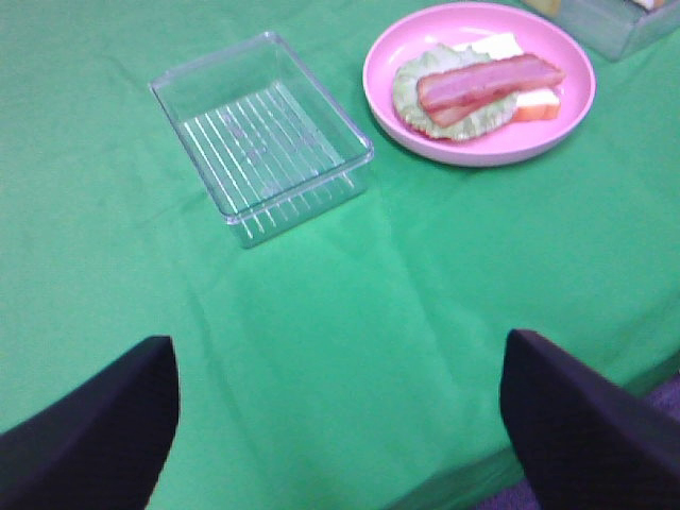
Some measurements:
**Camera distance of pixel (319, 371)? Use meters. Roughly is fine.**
0.37 m

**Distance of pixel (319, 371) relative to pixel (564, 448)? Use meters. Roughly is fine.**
0.28 m

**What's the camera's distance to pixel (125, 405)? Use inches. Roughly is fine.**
4 in

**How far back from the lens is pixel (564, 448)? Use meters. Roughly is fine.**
0.09 m

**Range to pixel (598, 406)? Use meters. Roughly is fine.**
0.08 m

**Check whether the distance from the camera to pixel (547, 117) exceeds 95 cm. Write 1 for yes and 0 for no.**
0

